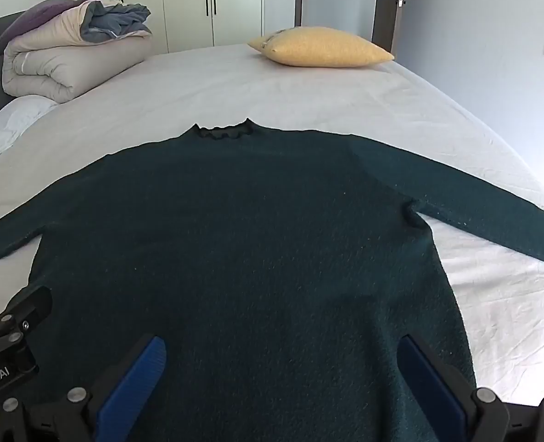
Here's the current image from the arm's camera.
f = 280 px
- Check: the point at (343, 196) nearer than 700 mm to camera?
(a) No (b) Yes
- b
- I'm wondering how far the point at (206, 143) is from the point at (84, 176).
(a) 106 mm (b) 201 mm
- b
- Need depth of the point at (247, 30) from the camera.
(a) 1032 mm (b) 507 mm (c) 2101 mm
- c
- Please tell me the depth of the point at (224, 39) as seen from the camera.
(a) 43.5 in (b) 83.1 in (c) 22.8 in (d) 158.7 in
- b
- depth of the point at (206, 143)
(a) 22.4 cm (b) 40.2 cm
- b
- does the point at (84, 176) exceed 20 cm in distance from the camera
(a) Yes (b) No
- a
